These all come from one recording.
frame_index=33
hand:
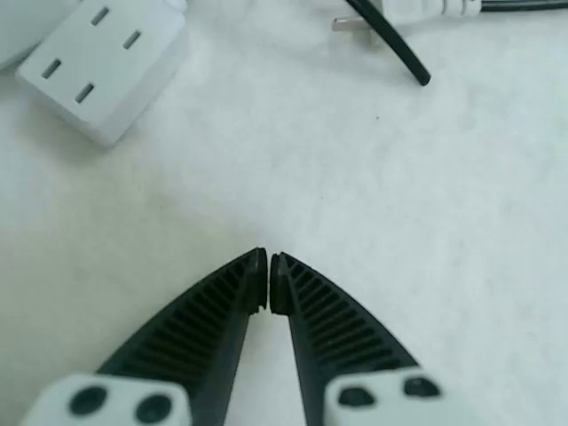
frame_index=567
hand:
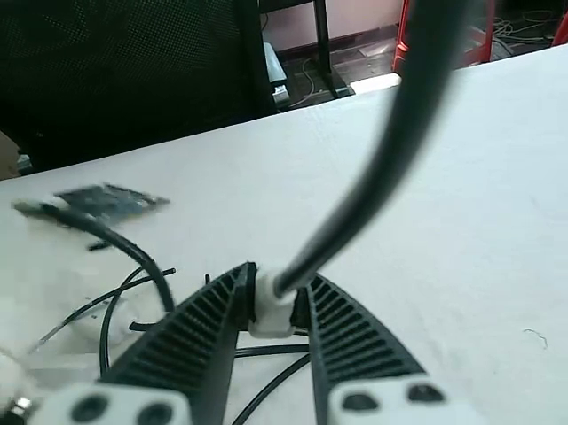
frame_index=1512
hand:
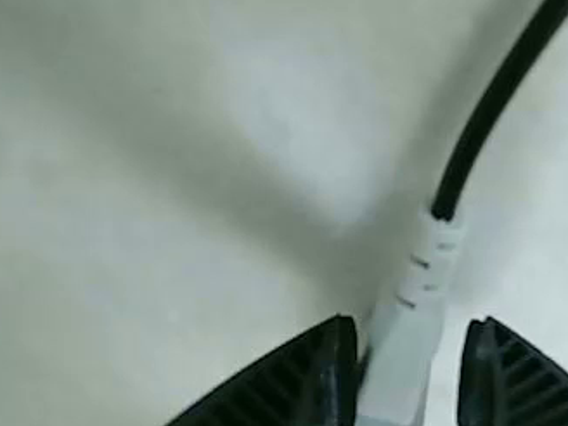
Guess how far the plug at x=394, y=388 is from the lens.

4.8 inches

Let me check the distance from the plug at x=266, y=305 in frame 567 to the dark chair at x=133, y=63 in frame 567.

21.7 inches

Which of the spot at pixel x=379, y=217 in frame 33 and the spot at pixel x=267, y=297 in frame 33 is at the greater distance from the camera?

the spot at pixel x=379, y=217 in frame 33

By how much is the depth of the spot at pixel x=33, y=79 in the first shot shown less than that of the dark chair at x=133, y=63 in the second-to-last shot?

16.6 inches

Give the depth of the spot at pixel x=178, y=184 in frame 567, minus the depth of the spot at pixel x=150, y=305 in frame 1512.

10.5 inches

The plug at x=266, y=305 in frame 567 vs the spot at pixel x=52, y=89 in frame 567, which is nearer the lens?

the plug at x=266, y=305 in frame 567

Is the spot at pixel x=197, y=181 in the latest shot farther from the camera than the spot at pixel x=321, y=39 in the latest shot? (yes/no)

yes

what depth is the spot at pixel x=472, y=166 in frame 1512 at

4.1 inches

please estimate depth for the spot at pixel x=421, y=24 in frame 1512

3.7 inches

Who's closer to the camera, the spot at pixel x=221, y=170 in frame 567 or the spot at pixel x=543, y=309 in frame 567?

the spot at pixel x=543, y=309 in frame 567

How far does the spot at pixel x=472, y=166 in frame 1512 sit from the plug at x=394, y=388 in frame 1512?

1.6 inches

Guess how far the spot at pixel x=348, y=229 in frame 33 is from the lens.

6.5 inches

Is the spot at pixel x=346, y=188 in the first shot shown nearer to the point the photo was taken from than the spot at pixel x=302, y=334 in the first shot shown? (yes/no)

no

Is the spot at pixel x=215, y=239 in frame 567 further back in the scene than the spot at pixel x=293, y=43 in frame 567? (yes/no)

no

